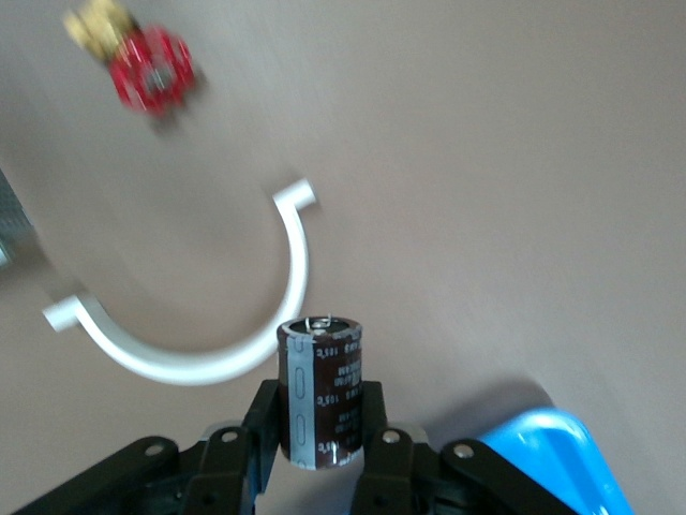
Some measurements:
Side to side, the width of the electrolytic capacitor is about 28 mm.
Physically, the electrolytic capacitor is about 50 mm in length.
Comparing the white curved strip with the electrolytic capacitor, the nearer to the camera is the electrolytic capacitor.
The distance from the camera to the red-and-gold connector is 235 mm.
